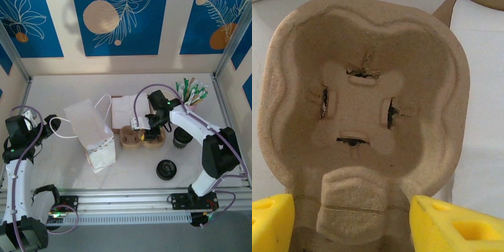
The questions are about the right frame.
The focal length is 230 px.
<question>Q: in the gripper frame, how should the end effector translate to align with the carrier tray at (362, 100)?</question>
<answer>Approximately 0.7 cm to the right and 1.7 cm up.</answer>
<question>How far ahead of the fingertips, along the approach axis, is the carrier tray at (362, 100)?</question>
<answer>Looks like 7.5 cm.</answer>
